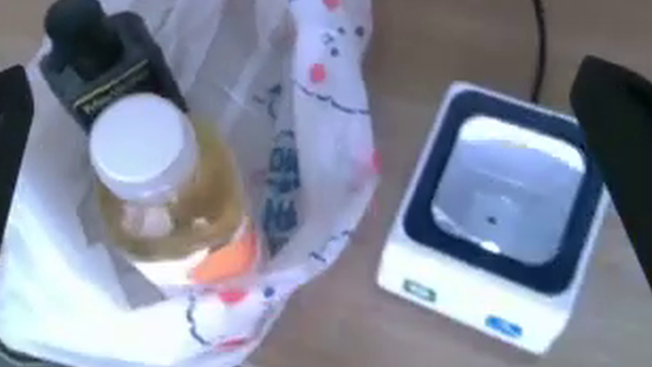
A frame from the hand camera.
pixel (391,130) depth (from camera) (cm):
44
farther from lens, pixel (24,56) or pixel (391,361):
pixel (24,56)
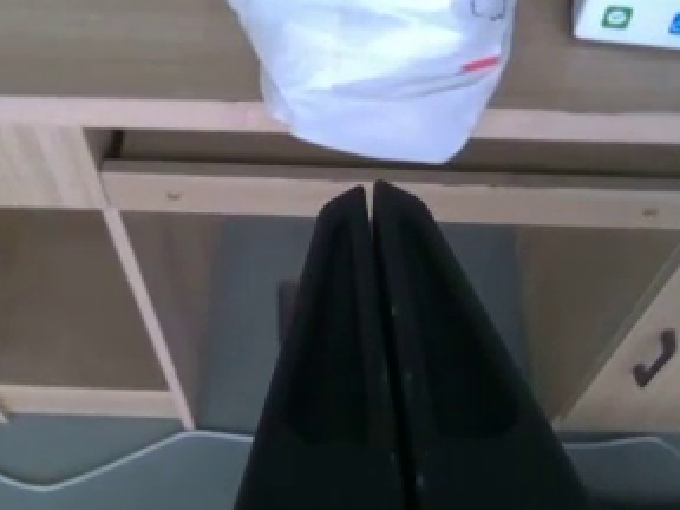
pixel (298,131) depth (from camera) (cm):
49
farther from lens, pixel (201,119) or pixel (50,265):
pixel (50,265)
